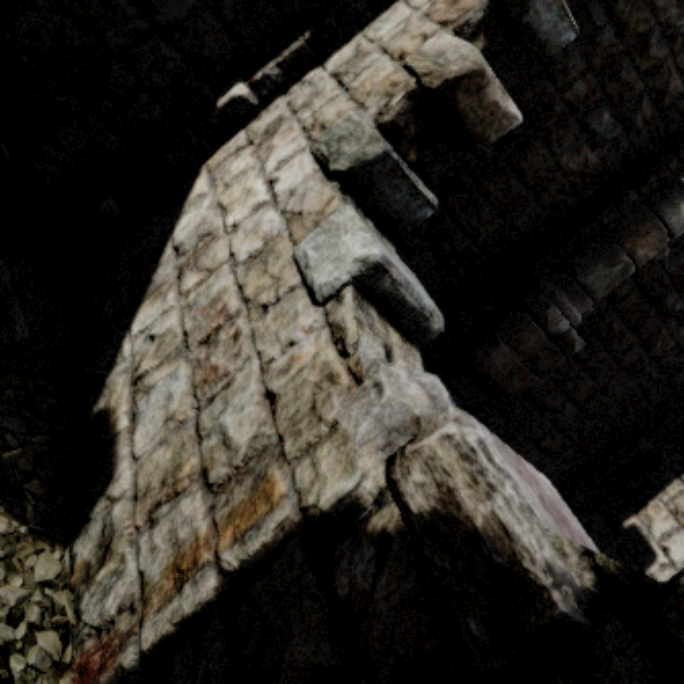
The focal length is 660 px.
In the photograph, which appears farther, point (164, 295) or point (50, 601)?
point (164, 295)

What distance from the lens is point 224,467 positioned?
3.59 m

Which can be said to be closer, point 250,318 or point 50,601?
point 50,601

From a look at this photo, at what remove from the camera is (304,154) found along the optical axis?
4997 mm

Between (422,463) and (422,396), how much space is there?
45cm

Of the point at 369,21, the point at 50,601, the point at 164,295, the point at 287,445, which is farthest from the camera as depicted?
the point at 369,21

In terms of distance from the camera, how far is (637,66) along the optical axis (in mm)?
7203

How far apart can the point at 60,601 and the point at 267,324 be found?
5.66ft

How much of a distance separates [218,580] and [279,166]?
3.09 m

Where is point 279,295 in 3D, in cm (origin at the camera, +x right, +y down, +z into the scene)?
(-38, -30, 414)

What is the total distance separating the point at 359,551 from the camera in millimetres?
2827

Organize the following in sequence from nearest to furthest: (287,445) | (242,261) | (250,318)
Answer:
(287,445) < (250,318) < (242,261)

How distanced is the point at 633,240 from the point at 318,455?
6502 mm

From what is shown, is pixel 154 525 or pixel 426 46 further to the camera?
pixel 426 46

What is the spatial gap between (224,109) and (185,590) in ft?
13.6

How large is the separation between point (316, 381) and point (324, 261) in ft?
2.67

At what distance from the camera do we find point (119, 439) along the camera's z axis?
4.33 m

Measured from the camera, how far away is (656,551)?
35.7 feet

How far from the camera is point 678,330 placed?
1039 centimetres

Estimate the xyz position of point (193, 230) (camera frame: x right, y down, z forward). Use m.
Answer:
(-1.21, -0.93, 5.41)

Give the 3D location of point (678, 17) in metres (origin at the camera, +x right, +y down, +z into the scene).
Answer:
(3.99, -3.81, 6.95)

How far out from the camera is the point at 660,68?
7308 mm

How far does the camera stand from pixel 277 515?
321 centimetres
